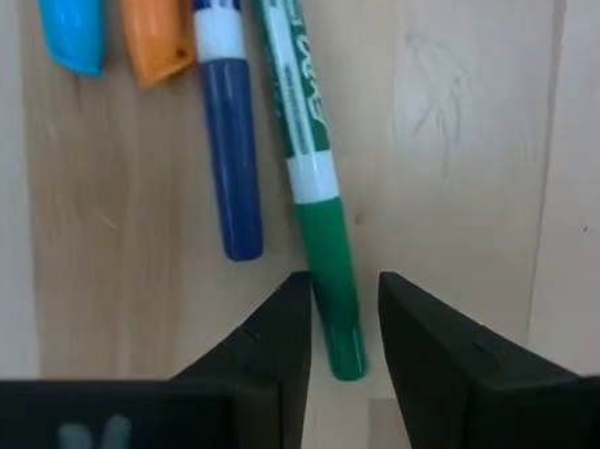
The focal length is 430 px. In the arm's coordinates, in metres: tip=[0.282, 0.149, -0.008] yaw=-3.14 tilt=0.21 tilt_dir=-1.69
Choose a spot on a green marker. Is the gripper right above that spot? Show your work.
Green marker: pixel (313, 170)
Going straight down, the gripper lands at: (345, 286)
Error right in the picture ~ -0.009 m
Error up in the picture ~ 0.030 m
Picture right, in the arm's axes = (cos(yaw), sin(yaw)) = (cos(-3.14), sin(-3.14)) = (-1.000, -0.002)
Picture up, in the arm's axes = (-sin(yaw), cos(yaw)) = (0.002, -1.000)
Move = error right * picture right + error up * picture up = -0.009 * (-1.000, -0.002) + 0.030 * (0.002, -1.000) = (0.009, -0.030) m
Goal = tip + move = (0.282, 0.149) + (0.009, -0.030) = (0.291, 0.119) m
Length of the move = sqrt(0.009**2 + (-0.030)**2) = 0.031 m
Lined up (within 0.02 m)? 0.031 >= 0.02, so no
